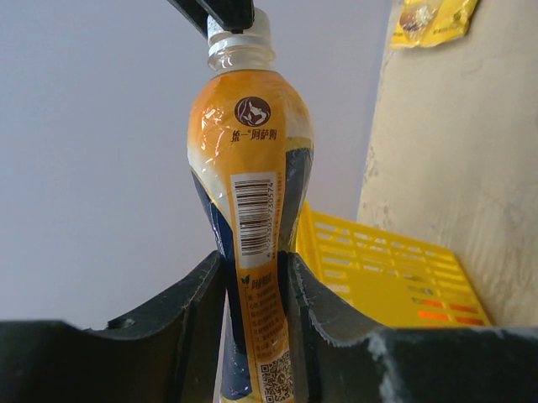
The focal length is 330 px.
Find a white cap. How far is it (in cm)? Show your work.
Location: (256, 35)
Edges: (207, 33), (270, 30)
Apparent size = √((270 - 207)² + (33 - 30)²) = 63 px
Actual size ≈ 2.9 cm
Depth = focal length × actual size / apparent size = 330 × 2.9 / 63 = 15.2 cm
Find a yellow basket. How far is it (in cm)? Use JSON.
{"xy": [404, 281], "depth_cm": 35.5}
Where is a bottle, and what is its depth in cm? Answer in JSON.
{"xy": [250, 133], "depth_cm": 12.3}
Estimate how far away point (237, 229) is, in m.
0.126
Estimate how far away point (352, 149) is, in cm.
71.0
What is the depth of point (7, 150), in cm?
54.0
